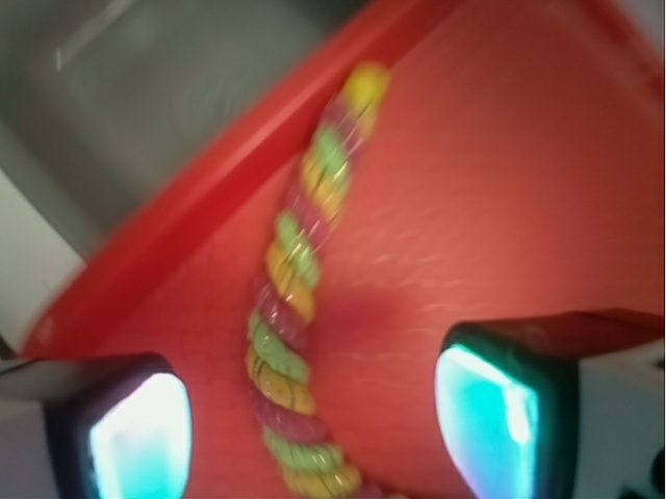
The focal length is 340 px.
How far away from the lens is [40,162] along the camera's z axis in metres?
0.118

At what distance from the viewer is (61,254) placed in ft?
0.375

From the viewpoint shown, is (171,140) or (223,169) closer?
(223,169)

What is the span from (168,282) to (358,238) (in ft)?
0.210

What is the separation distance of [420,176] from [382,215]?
0.065 ft

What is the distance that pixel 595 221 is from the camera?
0.395ft

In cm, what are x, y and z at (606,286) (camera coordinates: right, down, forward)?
(10.7, 1.2, 11.9)

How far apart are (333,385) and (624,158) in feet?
0.464

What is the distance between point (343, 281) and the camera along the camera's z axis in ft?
0.371

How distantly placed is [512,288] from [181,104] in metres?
0.136

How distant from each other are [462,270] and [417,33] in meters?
0.086

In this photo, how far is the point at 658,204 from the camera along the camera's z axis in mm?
123

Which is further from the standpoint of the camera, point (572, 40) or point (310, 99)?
point (572, 40)

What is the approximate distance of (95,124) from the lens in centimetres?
12.2

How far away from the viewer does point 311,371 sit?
109 millimetres

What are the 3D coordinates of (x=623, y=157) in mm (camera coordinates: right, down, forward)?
(121, -38, 123)

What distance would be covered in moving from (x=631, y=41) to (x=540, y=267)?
4.47 inches

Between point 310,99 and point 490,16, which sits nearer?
point 310,99

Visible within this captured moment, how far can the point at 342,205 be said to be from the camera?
0.378 feet

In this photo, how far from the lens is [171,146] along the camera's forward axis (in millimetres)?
123

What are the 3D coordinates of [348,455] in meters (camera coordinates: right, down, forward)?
(0.010, 0.065, 0.108)
